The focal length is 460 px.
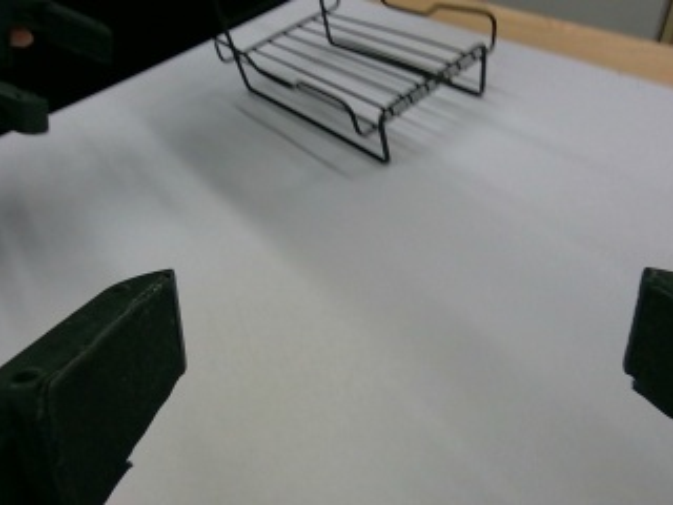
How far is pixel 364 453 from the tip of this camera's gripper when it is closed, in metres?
0.120

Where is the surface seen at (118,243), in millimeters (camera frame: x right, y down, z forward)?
(-154, -7, 332)

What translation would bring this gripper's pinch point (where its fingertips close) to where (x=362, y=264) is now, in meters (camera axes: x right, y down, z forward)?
(0.001, 0.000, 0.160)

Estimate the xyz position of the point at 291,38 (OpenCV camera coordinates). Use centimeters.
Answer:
(-5.0, -23.8, 51.0)

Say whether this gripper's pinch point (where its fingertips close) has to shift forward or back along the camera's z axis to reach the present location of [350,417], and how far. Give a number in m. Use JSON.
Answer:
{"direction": "forward", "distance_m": 0.100}

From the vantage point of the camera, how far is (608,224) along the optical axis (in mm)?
253

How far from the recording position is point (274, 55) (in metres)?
0.492

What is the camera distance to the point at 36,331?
29.1 centimetres

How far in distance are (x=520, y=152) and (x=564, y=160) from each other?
0.029 m

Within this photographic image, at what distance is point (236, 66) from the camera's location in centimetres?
49.1

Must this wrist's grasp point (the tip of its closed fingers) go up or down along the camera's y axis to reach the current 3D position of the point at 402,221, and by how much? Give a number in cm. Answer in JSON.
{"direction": "up", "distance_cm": 2.6}

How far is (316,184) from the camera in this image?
0.331 m

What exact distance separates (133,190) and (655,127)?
38.8 cm

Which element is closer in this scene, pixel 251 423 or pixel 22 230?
pixel 251 423

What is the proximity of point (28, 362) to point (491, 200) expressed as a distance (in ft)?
0.874

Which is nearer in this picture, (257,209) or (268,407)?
(268,407)

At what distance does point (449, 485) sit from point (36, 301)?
279mm

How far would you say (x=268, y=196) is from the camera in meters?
0.332

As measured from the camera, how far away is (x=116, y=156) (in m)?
0.413

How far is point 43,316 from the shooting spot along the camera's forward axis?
0.298m

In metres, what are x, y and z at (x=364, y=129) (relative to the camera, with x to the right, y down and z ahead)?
(0.023, -0.098, 0.363)

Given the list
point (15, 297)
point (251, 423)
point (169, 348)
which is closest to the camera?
point (169, 348)

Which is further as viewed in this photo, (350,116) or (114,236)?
(350,116)

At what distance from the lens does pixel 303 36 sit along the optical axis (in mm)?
509

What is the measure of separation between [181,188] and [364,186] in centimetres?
14.6

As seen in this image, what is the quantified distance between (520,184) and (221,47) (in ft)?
1.324

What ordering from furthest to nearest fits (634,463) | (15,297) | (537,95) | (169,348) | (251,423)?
(537,95), (15,297), (251,423), (634,463), (169,348)
